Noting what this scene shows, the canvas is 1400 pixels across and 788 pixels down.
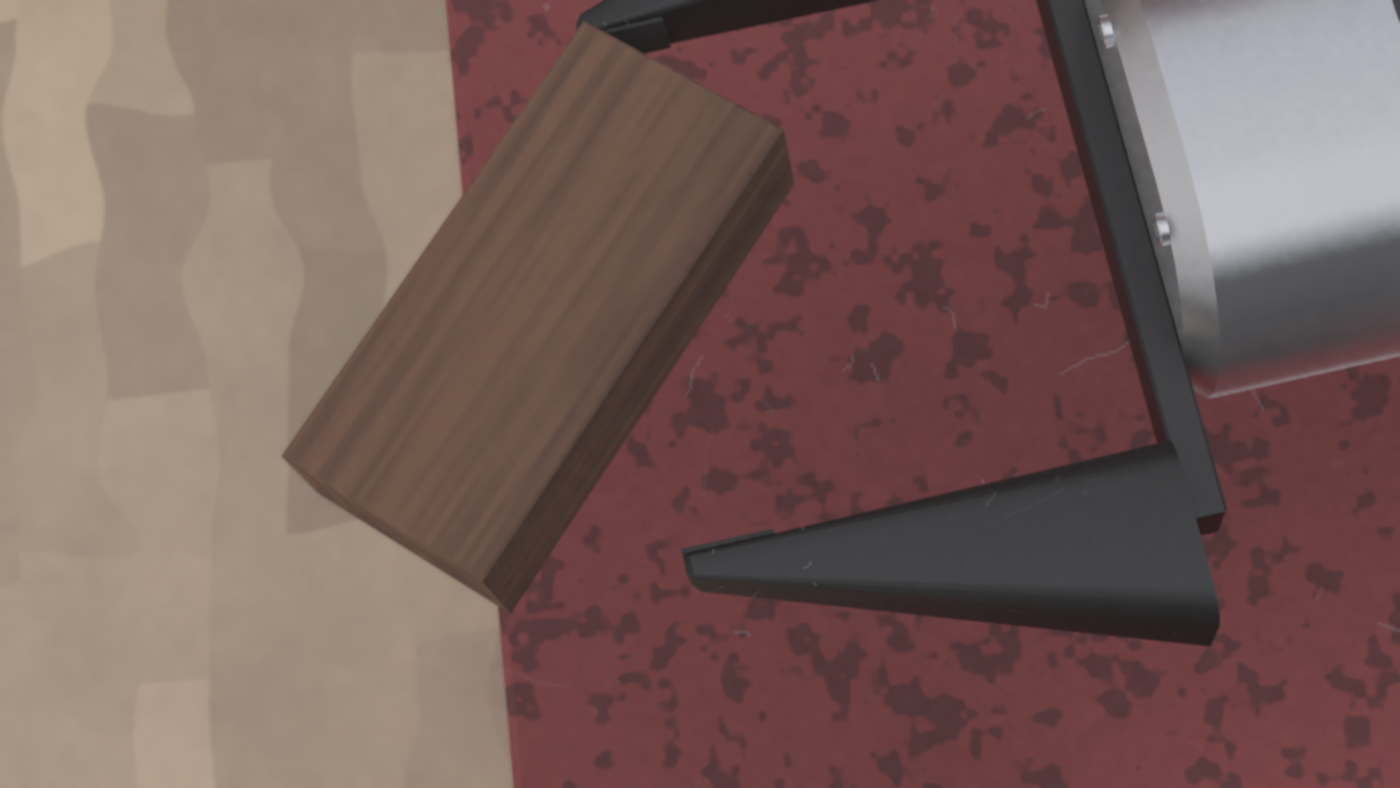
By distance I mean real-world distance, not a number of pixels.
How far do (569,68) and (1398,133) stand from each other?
0.131 m

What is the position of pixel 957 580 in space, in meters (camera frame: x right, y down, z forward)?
(0.039, 0.028, 0.358)

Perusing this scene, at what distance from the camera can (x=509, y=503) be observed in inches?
14.46

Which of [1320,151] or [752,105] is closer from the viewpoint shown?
[1320,151]

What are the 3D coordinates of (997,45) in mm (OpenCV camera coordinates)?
(65, -76, 516)

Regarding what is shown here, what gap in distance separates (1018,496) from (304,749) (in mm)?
860

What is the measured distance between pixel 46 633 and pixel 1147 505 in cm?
92.0

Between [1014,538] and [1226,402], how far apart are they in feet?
0.512

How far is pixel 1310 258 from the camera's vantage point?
0.353 metres

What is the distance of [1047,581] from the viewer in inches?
13.99

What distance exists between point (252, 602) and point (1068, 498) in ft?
2.875

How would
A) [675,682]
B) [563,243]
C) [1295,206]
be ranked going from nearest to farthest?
[1295,206] → [563,243] → [675,682]

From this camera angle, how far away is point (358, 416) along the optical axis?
375mm

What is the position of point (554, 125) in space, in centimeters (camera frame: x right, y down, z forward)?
(-2.4, -4.4, 38.6)

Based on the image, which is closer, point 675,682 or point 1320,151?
point 1320,151

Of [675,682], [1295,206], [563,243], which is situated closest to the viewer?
[1295,206]

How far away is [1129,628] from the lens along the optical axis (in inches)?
14.28

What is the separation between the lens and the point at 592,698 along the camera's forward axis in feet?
1.599

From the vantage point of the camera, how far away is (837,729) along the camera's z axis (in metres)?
0.486

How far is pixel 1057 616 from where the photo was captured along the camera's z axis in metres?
0.361

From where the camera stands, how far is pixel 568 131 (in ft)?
1.264

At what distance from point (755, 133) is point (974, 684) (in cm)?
15.4
